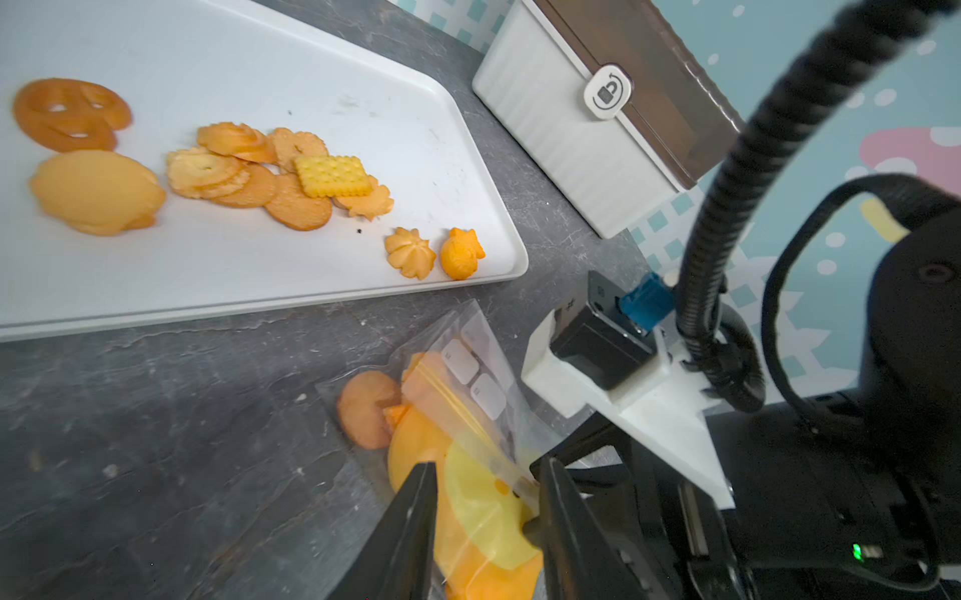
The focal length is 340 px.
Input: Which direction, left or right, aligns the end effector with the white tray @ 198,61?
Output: left
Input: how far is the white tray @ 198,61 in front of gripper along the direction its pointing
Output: The white tray @ 198,61: 0.220 metres.
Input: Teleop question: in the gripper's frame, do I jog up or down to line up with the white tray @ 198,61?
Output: Shift up.
